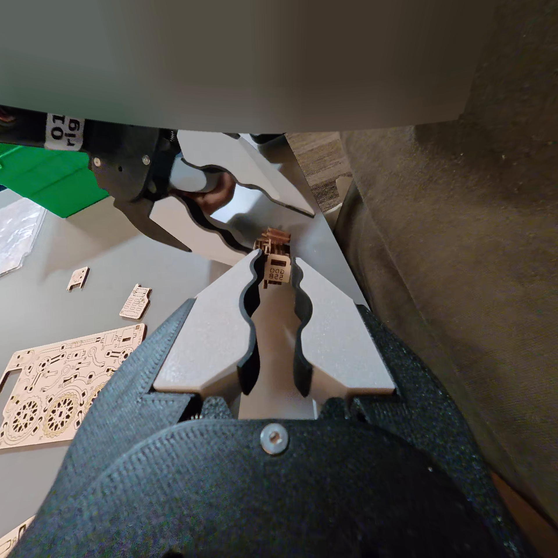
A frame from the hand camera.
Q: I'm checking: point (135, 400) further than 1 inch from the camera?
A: yes
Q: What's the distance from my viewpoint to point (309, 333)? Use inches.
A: 3.2
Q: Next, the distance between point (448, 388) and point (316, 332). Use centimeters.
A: 11.5
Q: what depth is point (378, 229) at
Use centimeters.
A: 15.9
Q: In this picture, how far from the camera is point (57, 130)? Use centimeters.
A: 13.8
